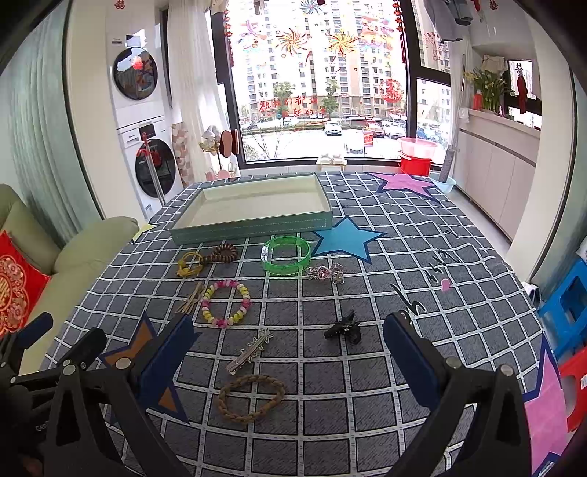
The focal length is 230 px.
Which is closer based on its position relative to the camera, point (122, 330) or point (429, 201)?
point (122, 330)

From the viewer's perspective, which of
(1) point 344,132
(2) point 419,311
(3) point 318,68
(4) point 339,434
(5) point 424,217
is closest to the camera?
(4) point 339,434

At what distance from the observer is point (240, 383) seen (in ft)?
0.60

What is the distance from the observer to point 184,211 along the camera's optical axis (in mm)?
435

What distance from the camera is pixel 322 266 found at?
284mm

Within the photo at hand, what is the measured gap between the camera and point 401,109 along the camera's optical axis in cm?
164.8

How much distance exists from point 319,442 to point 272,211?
1.277ft

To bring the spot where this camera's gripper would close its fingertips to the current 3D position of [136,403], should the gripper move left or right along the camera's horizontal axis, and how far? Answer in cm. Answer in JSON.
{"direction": "left", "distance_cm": 4.5}

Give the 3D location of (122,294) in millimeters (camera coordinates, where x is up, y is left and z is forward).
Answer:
(-71, 267, 289)

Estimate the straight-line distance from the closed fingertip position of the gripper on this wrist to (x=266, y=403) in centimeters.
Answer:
10.7

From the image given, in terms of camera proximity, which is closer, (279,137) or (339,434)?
(339,434)

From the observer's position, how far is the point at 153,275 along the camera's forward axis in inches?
12.65

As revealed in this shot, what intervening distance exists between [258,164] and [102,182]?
5.294 feet

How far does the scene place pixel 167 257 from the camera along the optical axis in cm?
35.8

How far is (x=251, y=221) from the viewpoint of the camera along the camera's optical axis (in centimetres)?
36.0

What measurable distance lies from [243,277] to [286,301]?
7.3cm

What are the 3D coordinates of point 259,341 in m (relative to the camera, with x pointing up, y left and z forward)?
(-0.092, 0.028, 0.214)

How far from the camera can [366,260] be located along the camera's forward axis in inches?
12.05

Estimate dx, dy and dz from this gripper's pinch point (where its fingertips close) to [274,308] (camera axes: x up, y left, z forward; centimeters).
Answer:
(-3.0, 1.5, 12.6)

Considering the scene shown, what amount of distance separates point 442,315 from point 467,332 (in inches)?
1.63

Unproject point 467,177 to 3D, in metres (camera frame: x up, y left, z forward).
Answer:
(0.656, -1.629, 1.469)

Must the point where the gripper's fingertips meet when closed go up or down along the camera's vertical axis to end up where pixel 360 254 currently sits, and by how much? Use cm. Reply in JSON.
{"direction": "up", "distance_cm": 3.1}

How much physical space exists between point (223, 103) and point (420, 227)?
2.15 metres

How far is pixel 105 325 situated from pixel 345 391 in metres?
0.33

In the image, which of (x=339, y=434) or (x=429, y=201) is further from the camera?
(x=429, y=201)

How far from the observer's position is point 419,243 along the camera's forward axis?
322 millimetres

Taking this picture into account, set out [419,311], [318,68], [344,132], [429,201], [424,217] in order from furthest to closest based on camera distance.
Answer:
[344,132], [318,68], [429,201], [424,217], [419,311]
